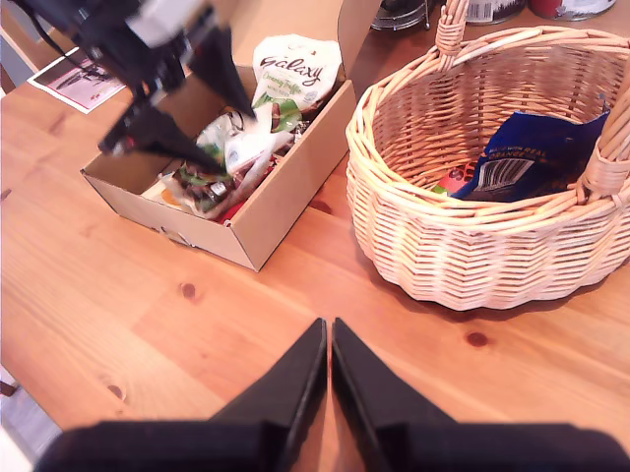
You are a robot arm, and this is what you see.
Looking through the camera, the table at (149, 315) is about 15.7 in away.
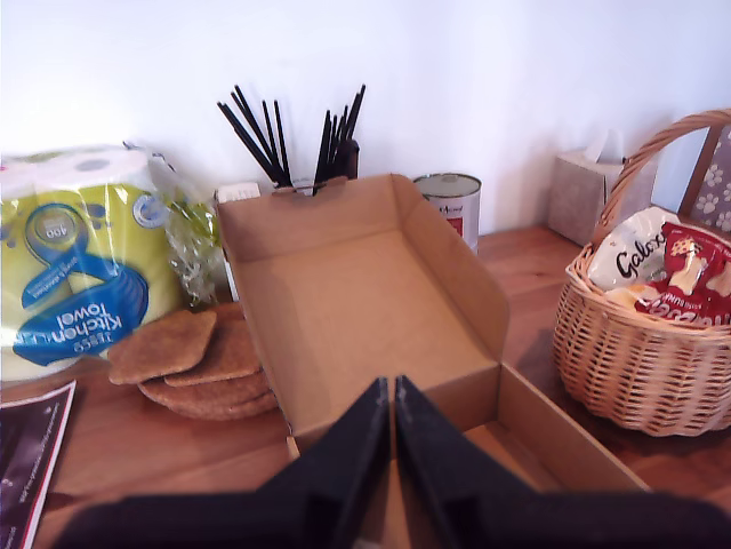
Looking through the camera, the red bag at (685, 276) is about 17.3 in away.
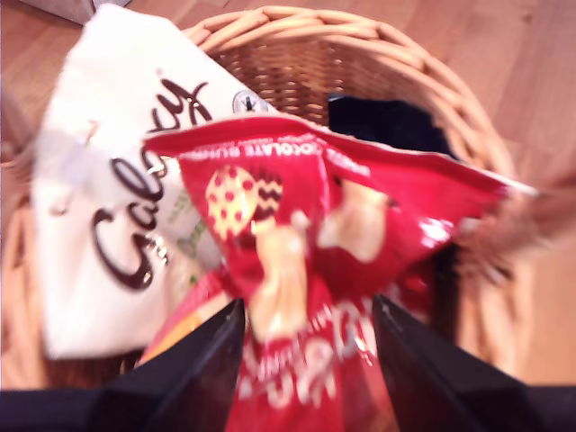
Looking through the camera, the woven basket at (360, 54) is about 7.5 in away.
